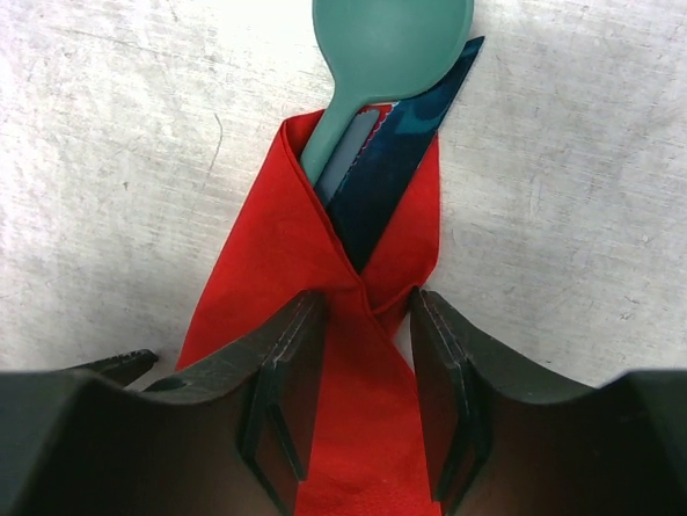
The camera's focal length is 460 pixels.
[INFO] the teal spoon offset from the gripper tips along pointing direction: 0.038 m
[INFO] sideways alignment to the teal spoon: Right 0.009 m
